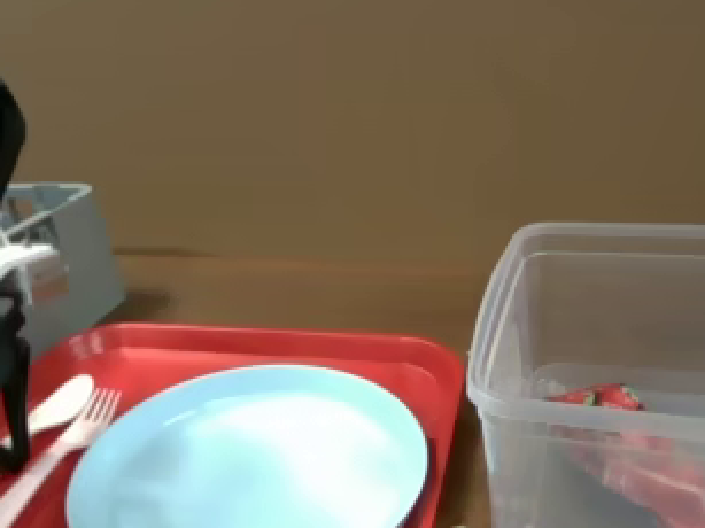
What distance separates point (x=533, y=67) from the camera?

55.3 cm

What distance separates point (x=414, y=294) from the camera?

59.0 cm

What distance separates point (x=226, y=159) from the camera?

65.9 cm

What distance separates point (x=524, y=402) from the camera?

26.5 cm

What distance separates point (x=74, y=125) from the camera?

69.4 cm

